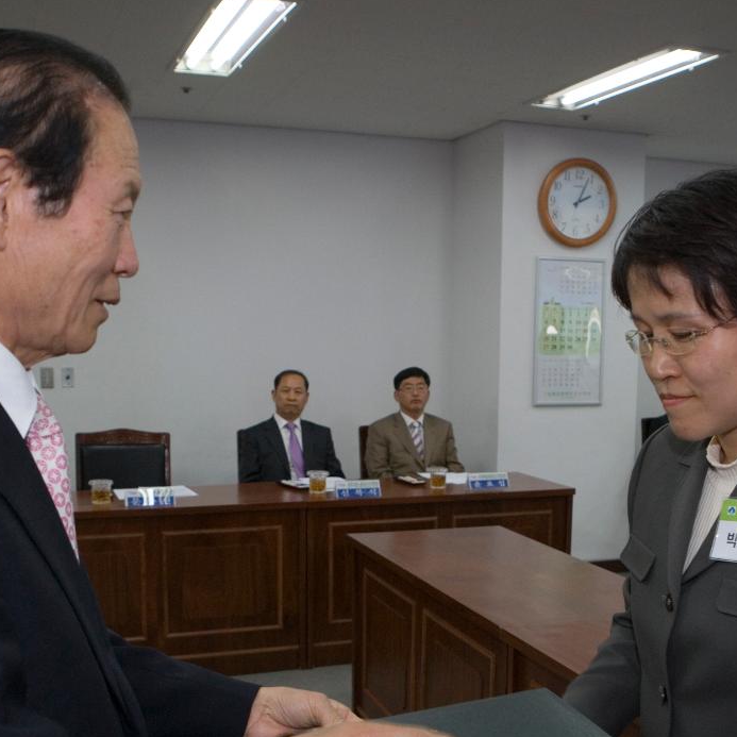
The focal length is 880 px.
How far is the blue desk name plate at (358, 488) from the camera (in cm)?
459.0
